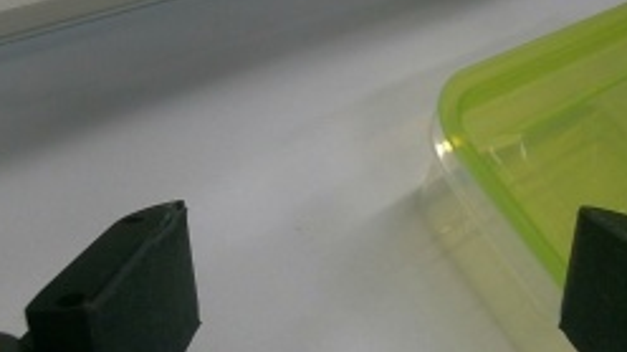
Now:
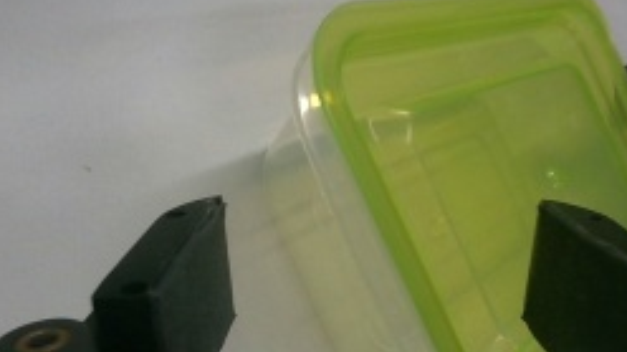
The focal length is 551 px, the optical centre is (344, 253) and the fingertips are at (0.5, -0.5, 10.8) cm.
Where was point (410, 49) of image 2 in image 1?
[516, 88]
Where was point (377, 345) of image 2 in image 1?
[539, 321]
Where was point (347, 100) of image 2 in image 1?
[470, 139]
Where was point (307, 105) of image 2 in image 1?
[442, 149]
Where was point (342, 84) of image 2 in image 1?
[464, 129]
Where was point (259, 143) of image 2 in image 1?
[414, 183]
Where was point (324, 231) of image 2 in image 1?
[477, 240]
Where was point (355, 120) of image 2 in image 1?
[479, 153]
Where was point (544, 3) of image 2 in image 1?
out of view
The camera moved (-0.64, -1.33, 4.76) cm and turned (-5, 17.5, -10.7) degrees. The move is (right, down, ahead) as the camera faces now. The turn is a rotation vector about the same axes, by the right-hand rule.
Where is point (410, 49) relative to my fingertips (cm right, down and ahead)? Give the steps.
Same point in image 1: (516, 88)
Lens distortion: small
Without the rotation = (516, 88) rotated by (5, -17.5, 10.7) degrees = (376, 64)
Disparity in x = 376 - 410 = -34 px
Pixels from centre = 376 - 344 = 32 px
Depth = (focal length * move right - pixels from centre * move ahead) / disparity = (551 * (-0.64) - 32 * 4.76) / (-34) = (-352.64 - 152.32) / (-34) = -504.96 / (-34) = 14.9 cm
Right of the camera = (x - centre x) * depth / focal length = (410 - 344) * 14.9 / 551 = 1.8 cm
Down from the camera = (y - centre y) * depth / focal length = (49 - 253) * 14.9 / 551 = -5.5 cm
From the fingertips = (right, down, depth) - fingertips = (1.8, -5.5, 14.9) - (0.5, -0.5, 10.8) = (1.3, -5.0, 4.1) cm
Would the fingertips close on that exact spot? no
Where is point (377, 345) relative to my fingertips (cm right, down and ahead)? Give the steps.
Same point in image 1: (539, 321)
Lens distortion: small
Without the rotation = (539, 321) rotated by (5, -17.5, 10.7) degrees = (353, 288)
Disparity in y = 288 - 345 = -57 px
Pixels from centre = 288 - 253 = 35 px
Depth = (focal length * move down - pixels from centre * move ahead) / disparity = (551 * (-1.33) - 35 * 4.76) / (-57) = (-732.83 - 166.6) / (-57) = -899.43 / (-57) = 15.8 cm
Right of the camera = (x - centre x) * depth / focal length = (377 - 344) * 15.8 / 551 = 0.9 cm
Down from the camera = (y - centre y) * depth / focal length = (345 - 253) * 15.8 / 551 = 2.6 cm
From the fingertips = (right, down, depth) - fingertips = (0.9, 2.6, 15.8) - (0.5, -0.5, 10.8) = (0.4, 3.1, 5.0) cm
Would the fingertips close on that exact spot? no
